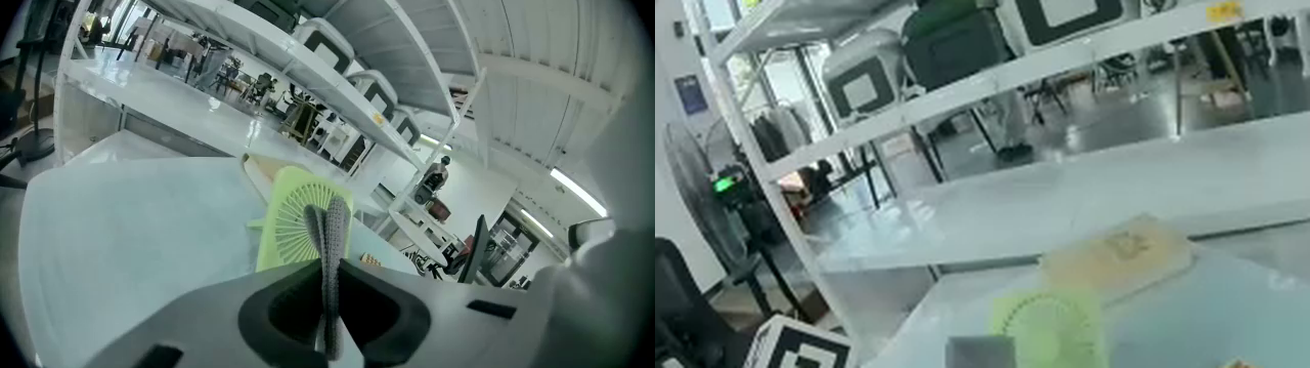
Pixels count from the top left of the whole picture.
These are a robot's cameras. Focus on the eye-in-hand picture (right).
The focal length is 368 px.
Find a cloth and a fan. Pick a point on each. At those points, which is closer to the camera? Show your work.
Cloth: pixel (982, 357), depth ≈ 34.7 cm
Fan: pixel (1054, 330), depth ≈ 40.3 cm
Depths: 34.7 < 40.3
Closer: cloth
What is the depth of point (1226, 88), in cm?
224.2
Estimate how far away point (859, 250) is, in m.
1.193
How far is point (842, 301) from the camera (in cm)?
132.5
